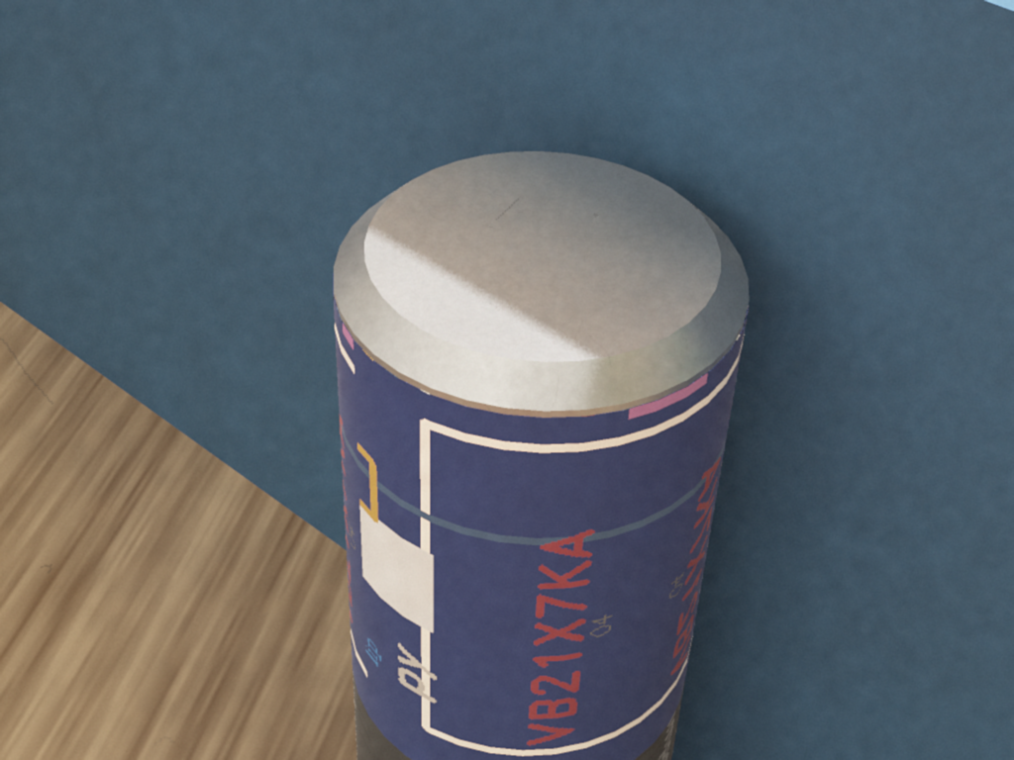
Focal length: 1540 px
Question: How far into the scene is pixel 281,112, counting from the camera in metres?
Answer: 0.272 m

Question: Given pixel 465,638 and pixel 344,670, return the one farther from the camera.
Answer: pixel 344,670

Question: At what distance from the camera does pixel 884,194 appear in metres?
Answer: 0.193 m

